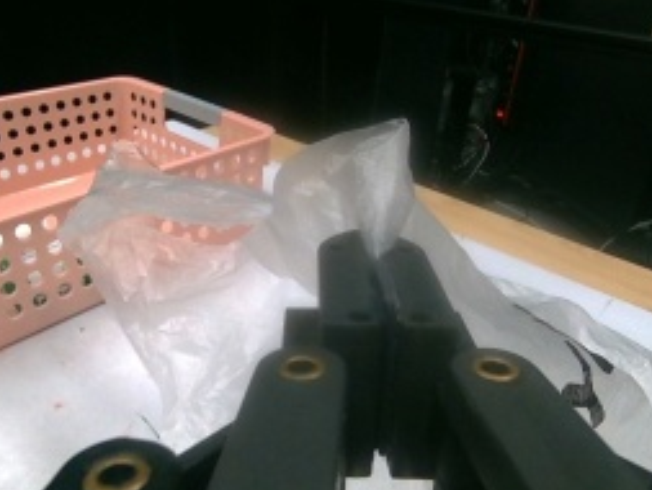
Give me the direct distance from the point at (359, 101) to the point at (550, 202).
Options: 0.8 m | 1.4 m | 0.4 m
0.8 m
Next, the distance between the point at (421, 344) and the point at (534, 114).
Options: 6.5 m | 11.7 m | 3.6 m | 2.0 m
2.0 m
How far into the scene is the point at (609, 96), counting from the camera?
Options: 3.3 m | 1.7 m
1.7 m
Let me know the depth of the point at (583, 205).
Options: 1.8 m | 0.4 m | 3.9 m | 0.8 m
1.8 m
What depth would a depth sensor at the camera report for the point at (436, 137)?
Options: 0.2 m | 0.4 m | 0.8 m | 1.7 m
1.7 m
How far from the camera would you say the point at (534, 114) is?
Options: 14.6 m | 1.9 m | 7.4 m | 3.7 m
1.9 m
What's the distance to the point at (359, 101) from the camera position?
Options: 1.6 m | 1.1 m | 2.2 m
1.6 m
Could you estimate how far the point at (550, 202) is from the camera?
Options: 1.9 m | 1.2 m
1.9 m
